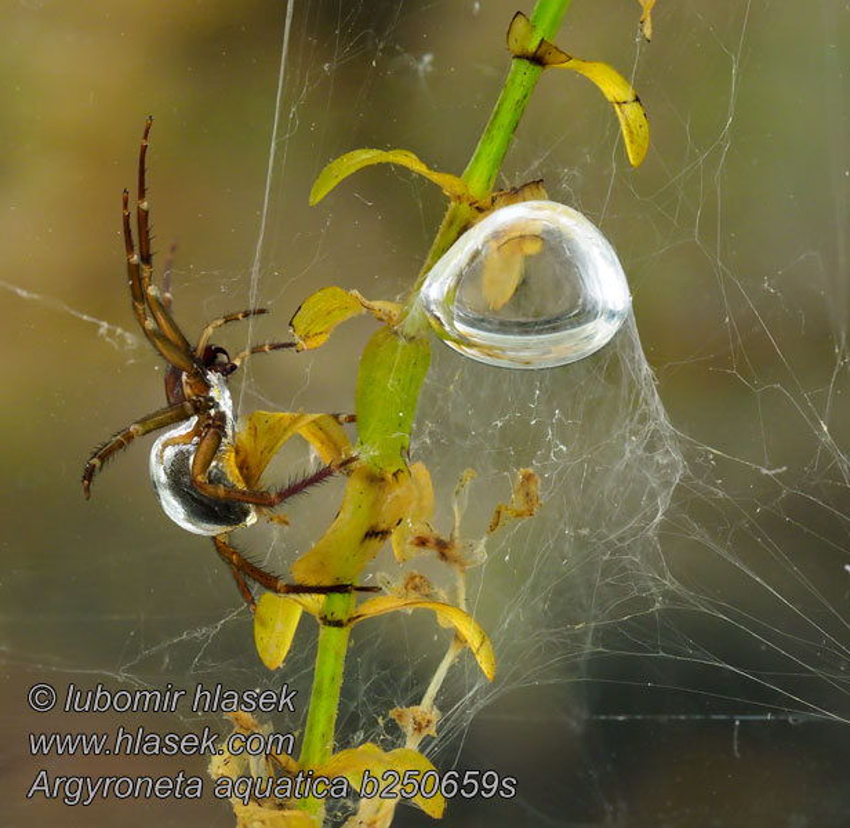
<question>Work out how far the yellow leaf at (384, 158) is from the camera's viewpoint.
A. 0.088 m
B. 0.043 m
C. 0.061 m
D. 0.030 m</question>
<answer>A. 0.088 m</answer>
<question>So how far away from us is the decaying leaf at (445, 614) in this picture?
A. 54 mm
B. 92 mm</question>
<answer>B. 92 mm</answer>
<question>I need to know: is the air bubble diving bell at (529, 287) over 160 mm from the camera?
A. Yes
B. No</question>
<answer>B. No</answer>
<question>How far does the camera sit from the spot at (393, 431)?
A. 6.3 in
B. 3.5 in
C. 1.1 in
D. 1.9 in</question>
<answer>B. 3.5 in</answer>
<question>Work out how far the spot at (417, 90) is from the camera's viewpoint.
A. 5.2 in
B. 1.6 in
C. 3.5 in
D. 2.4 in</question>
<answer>A. 5.2 in</answer>
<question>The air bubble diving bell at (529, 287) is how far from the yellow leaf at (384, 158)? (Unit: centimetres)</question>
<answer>1.2 cm</answer>
